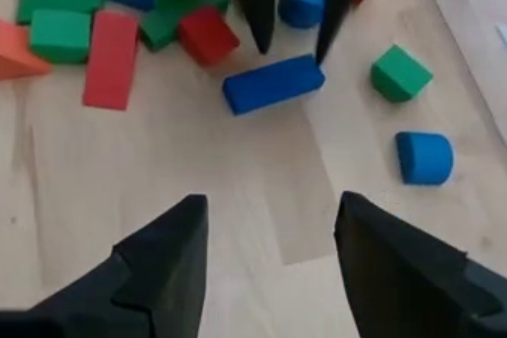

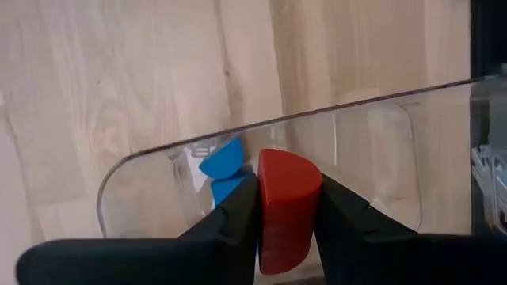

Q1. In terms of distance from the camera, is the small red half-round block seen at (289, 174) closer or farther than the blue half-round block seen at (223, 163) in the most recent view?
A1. closer

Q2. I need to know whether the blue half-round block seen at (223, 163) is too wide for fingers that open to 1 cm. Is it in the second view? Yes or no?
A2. yes

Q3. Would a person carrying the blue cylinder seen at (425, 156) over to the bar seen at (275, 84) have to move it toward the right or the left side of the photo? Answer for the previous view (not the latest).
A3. left

